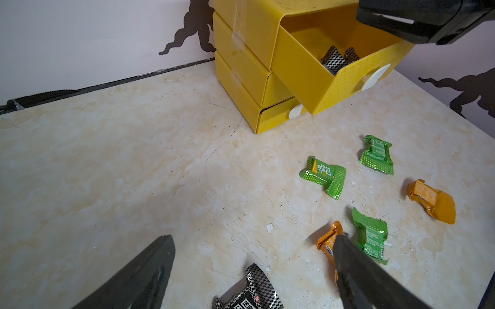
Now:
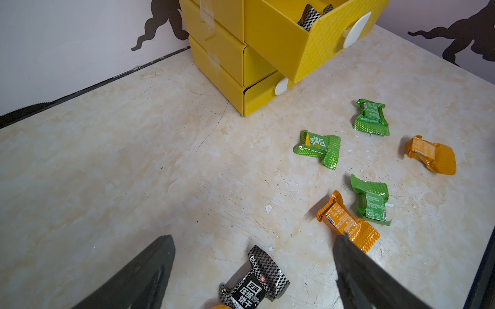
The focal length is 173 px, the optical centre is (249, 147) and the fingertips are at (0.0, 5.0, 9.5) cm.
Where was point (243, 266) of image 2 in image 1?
[239, 282]
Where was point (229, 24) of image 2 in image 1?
[258, 52]
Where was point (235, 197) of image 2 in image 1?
[239, 211]
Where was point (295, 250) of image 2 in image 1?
[291, 275]
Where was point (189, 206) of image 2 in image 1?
[193, 212]
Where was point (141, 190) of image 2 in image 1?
[150, 190]
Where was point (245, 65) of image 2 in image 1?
[267, 89]
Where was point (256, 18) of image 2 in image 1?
[286, 53]
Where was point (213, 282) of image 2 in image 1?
[208, 294]
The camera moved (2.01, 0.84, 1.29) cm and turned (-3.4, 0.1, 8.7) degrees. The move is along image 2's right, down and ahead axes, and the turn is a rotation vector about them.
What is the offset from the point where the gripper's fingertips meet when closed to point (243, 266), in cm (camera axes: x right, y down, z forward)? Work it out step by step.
In image 1: (239, 282)
Lens distortion: small, but non-square pixels can throw off triangulation
Depth ~ 24.6 cm
Right of the camera ~ -0.9 cm
Down from the camera ~ 15.8 cm
From the fingertips = (right, down, depth) - fingertips = (-0.9, 15.8, 24.6) - (0.0, 5.0, 9.5) = (-0.9, 10.8, 15.1) cm
Between the fingers? no
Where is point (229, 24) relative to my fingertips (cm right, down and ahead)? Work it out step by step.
In image 1: (258, 52)
Lens distortion: small, but non-square pixels can throw off triangulation
Depth ~ 24.1 cm
Right of the camera ~ -2.8 cm
Down from the camera ~ -16.0 cm
From the fingertips = (right, down, depth) - fingertips = (-2.8, -16.0, 24.1) - (0.0, 5.0, 9.5) = (-2.8, -21.0, 14.6) cm
Between the fingers? no
